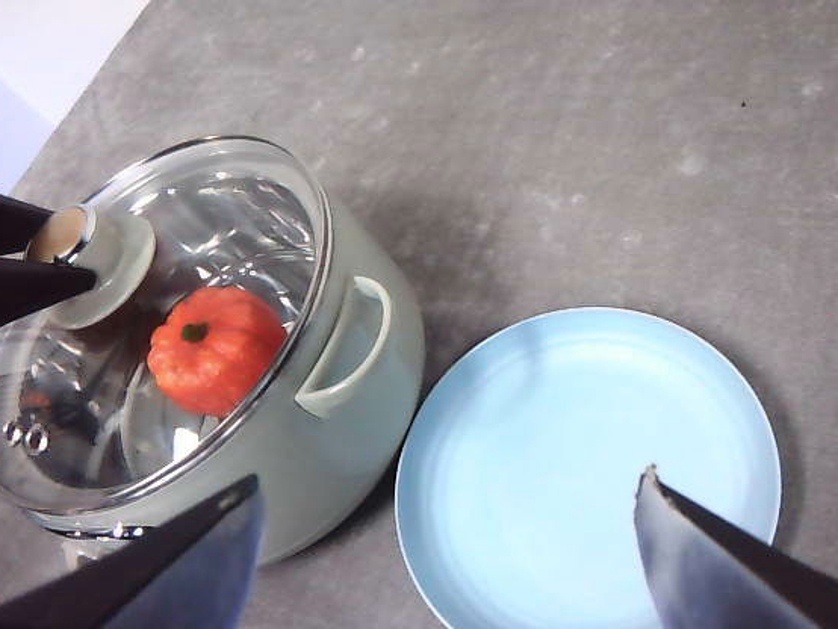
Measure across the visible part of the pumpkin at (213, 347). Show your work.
Actual size ≈ 7.9 cm
Endpoints: (169, 399), (258, 296)
Size in the image = √((258 − 169)² + (399 − 296)²) = 136 px
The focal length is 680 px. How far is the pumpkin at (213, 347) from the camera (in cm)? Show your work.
Depth = focal length × actual size ÷ size in the image = 680 × 7.9 ÷ 136 = 39.5 cm
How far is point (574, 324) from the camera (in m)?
0.40
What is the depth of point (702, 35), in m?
0.50
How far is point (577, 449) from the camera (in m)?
0.38
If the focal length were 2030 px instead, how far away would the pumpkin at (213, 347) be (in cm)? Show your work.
Depth = focal length × actual size ÷ size in the image = 2030 × 7.9 ÷ 136 = 117.9 cm
